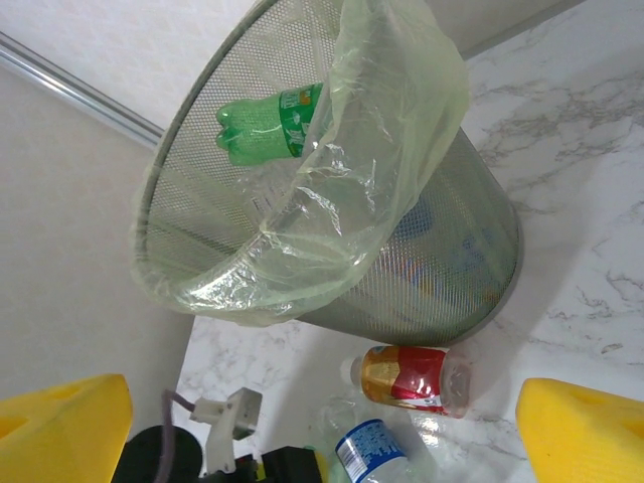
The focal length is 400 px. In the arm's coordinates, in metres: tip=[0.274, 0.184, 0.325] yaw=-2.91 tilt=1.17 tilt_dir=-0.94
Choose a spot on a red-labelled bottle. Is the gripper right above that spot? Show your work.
Red-labelled bottle: pixel (413, 377)
Where the gripper would land: (620, 472)
Gap right in the image ≈ -0.121 m
Gap up in the image ≈ 0.075 m
Image right, in the arm's axes = (cos(yaw), sin(yaw)) = (cos(-2.91), sin(-2.91)) = (-0.973, -0.230)
Image up, in the arm's axes = (-sin(yaw), cos(yaw)) = (0.230, -0.973)
Move = gap right · image right + gap up · image up = -0.121 · (-0.973, -0.230) + 0.075 · (0.230, -0.973) = (0.135, -0.045) m
New position = tip + move = (0.274, 0.184) + (0.135, -0.045) = (0.409, 0.139) m
Distance to move = √(0.135² + (-0.045)²) = 0.142 m
Lined up (within 0.02 m)? 0.142 ≥ 0.02, so no
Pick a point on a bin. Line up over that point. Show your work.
Bin: pixel (443, 292)
Where the gripper would land: (620, 472)
Gap right in the image ≈ -0.058 m
Gap up in the image ≈ 0.121 m
Image right, in the arm's axes = (cos(yaw), sin(yaw)) = (cos(-2.91), sin(-2.91)) = (-0.973, -0.230)
Image up, in the arm's axes = (-sin(yaw), cos(yaw)) = (0.230, -0.973)
Move = gap right · image right + gap up · image up = -0.058 · (-0.973, -0.230) + 0.121 · (0.230, -0.973) = (0.084, -0.104) m
New position = tip + move = (0.274, 0.184) + (0.084, -0.104) = (0.358, 0.080) m
Distance to move = √(0.084² + (-0.104)²) = 0.134 m
Already lined up (within 0.02 m)? 0.134 ≥ 0.02, so no
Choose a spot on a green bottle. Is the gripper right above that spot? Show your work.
Green bottle: pixel (267, 125)
Where the gripper would land: (620, 472)
Gap right in the image ≈ -0.129 m
Gap up in the image ≈ 0.260 m
Image right, in the arm's axes = (cos(yaw), sin(yaw)) = (cos(-2.91), sin(-2.91)) = (-0.973, -0.230)
Image up, in the arm's axes = (-sin(yaw), cos(yaw)) = (0.230, -0.973)
Move = gap right · image right + gap up · image up = -0.129 · (-0.973, -0.230) + 0.260 · (0.230, -0.973) = (0.185, -0.223) m
New position = tip + move = (0.274, 0.184) + (0.185, -0.223) = (0.459, -0.039) m
Distance to move = √(0.185² + (-0.223)²) = 0.290 m
Lined up (within 0.02 m)? 0.290 ≥ 0.02, so no
